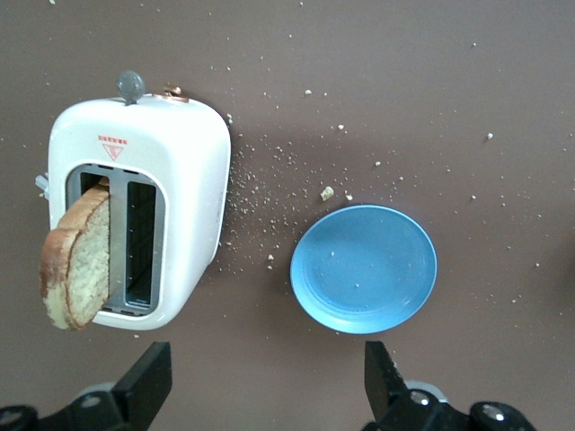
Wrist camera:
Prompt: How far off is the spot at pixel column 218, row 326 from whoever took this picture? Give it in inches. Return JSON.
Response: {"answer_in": 21.3}

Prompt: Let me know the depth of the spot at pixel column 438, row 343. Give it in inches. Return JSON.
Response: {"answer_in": 21.2}

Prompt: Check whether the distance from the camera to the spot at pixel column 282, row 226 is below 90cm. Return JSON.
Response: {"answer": true}

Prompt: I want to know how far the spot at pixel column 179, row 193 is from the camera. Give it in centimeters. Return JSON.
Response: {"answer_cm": 30.1}

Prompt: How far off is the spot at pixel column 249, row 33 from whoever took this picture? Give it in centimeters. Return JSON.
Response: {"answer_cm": 39.7}

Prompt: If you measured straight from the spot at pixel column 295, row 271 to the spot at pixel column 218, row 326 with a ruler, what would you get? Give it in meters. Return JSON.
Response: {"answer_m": 0.165}

